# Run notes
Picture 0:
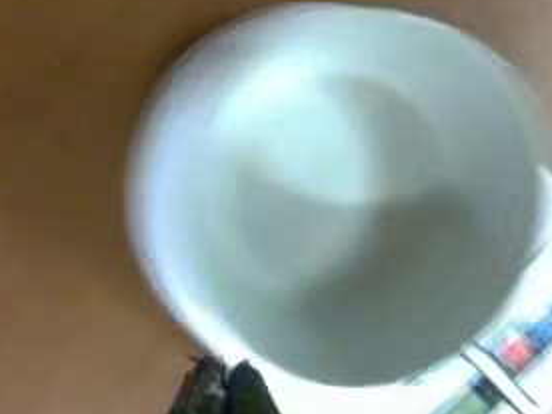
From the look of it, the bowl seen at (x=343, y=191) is 24.9 cm from the camera.
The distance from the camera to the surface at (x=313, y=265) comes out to 25.1 cm.
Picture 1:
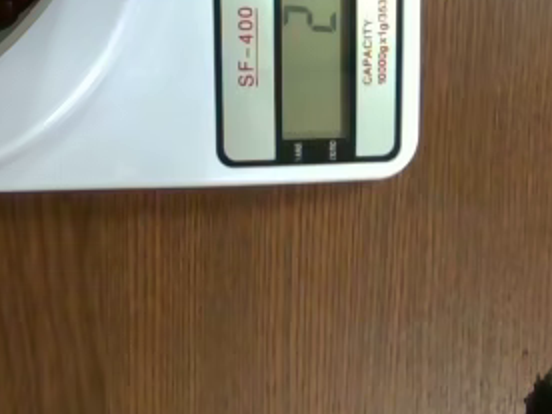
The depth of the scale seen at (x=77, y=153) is 17.8 cm.
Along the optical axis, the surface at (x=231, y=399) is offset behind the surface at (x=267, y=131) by 3.6 cm.
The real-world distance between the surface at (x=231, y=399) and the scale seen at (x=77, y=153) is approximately 10.1 cm.
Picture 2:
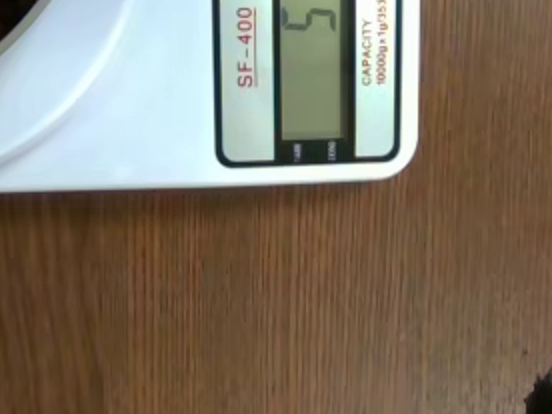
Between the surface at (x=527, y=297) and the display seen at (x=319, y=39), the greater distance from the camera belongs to the surface at (x=527, y=297).
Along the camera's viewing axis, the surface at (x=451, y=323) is 22.9 cm out.
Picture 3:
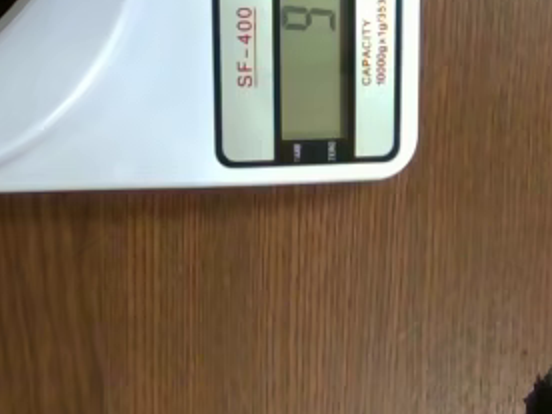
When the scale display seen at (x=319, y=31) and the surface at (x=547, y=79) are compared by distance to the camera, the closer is the scale display seen at (x=319, y=31).
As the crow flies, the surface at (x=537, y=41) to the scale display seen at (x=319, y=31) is 7.8 cm.
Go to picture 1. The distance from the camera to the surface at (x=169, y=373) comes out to 22.1 cm.
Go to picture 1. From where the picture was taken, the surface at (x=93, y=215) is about 20.9 cm away.
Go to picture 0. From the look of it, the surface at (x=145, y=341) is 28.9 cm from the camera.
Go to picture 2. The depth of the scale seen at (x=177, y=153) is 18.5 cm.
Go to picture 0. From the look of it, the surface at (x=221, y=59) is 23.7 cm from the camera.
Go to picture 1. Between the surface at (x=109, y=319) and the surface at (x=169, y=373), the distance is 2.7 cm.
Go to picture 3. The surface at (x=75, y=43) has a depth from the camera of 16.0 cm.
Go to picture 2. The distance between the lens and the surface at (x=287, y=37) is 18.6 cm.
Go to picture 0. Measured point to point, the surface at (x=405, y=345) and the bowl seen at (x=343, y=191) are 6.1 cm apart.
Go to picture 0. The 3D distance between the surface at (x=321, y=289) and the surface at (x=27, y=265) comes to 12.7 cm.
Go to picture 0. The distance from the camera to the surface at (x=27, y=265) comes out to 27.7 cm.
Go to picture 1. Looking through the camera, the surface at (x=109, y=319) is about 21.5 cm away.
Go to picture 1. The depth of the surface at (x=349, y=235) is 21.8 cm.
